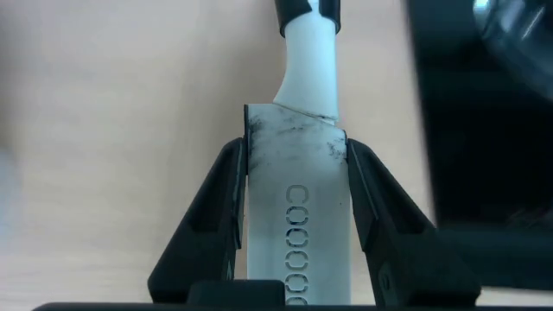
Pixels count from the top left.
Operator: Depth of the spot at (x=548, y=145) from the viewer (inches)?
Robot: About 7.8 in
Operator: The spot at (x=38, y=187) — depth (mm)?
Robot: About 193 mm
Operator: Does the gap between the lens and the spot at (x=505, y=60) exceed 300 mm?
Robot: No
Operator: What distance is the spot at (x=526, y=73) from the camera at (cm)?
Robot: About 21.6 cm
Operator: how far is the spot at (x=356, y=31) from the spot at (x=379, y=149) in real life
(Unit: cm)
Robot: About 10.9 cm
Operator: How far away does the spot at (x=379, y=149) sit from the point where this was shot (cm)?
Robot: About 20.1 cm
